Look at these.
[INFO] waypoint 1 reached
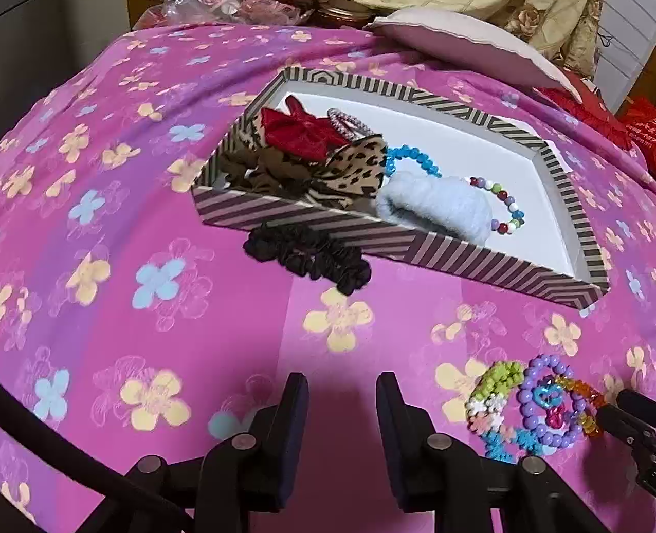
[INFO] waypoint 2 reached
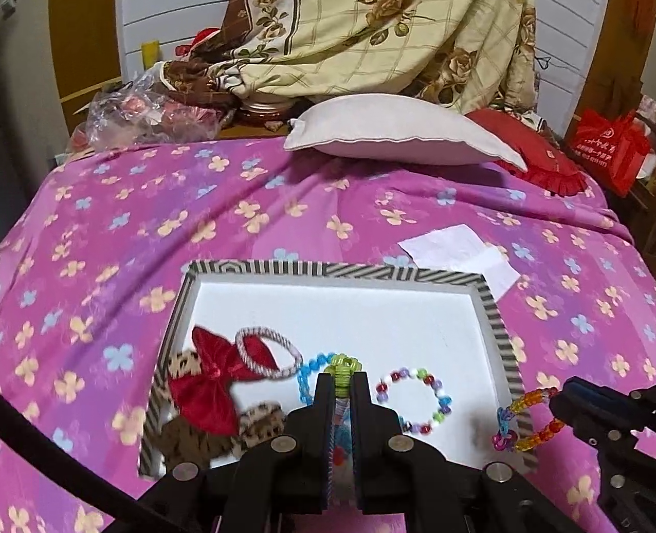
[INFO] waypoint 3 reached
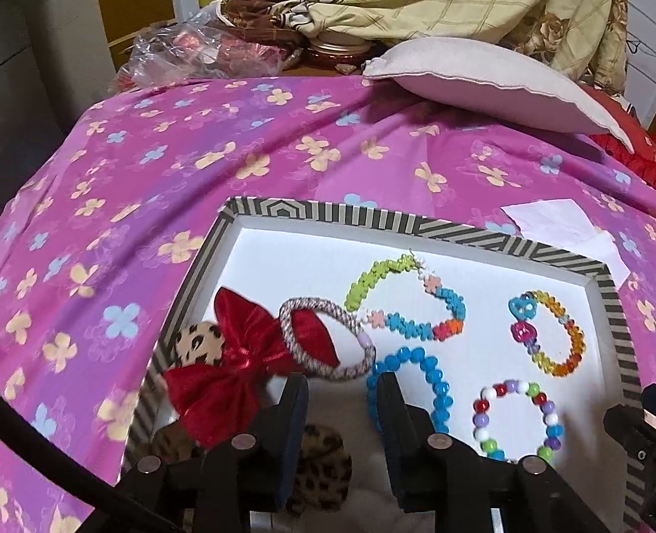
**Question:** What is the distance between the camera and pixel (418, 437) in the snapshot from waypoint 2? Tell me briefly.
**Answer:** Maybe 23.8 centimetres.

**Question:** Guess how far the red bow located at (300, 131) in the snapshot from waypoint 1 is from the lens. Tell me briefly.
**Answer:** It's about 23.2 centimetres away.

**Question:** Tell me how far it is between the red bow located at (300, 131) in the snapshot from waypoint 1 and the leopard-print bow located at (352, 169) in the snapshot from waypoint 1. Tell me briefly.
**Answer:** About 5.3 centimetres apart.

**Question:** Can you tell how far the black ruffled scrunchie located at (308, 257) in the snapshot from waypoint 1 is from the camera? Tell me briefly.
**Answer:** About 19.5 centimetres.

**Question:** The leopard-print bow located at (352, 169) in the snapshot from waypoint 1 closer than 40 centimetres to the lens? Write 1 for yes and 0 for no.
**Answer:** 1

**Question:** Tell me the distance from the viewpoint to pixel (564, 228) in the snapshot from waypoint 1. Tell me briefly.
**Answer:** It's 25.8 centimetres away.

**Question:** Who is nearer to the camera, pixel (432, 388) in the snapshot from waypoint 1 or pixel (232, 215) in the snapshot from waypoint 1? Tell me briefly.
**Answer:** Pretty sure it's pixel (432, 388) in the snapshot from waypoint 1.

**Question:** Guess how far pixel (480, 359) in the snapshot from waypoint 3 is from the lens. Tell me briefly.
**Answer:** It's 19.0 centimetres away.

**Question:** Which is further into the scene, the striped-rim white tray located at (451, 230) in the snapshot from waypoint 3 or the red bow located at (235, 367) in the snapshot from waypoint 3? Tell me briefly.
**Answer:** The more distant is the striped-rim white tray.

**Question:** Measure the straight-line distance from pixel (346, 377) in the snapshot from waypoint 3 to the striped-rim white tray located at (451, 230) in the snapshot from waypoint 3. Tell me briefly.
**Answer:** They're about 13.0 centimetres apart.

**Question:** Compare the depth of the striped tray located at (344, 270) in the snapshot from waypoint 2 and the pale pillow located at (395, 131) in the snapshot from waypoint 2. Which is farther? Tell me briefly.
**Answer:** The pale pillow is farther.

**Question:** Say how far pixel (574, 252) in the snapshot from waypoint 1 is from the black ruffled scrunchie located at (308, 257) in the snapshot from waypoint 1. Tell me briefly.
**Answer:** They're about 25.1 centimetres apart.

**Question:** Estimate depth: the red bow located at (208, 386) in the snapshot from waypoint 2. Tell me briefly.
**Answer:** Somewhere near 22.7 centimetres.

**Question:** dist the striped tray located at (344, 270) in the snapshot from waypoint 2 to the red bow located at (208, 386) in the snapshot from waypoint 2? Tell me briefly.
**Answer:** ~17.9 centimetres

